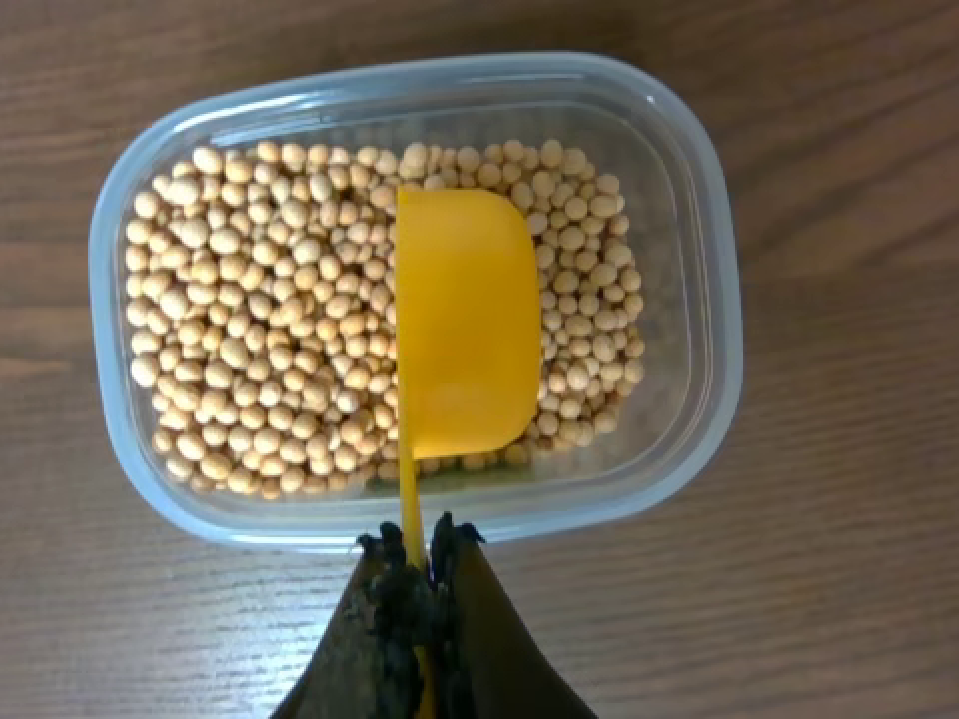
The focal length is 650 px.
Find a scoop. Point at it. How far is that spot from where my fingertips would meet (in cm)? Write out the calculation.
Where the fingertips would meet: at (400, 593), depth ≈ 9.5 cm
Scoop: at (468, 290), depth ≈ 14.3 cm
Ahead = object depth − fingertip depth = 14.3 − 9.5 = 4.8 cm
Right of the fingertips ≈ 1.5 cm
Down from the fingertips ≈ -4.9 cm
Distance = √(ahead² + right² + down²) = √(4.8² + 1.5² + (-4.9)²) = 7.0 cm
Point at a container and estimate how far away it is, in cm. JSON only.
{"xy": [534, 96], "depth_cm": 16.3}
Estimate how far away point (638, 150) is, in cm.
16.8
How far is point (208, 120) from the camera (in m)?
0.163
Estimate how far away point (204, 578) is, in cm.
23.9
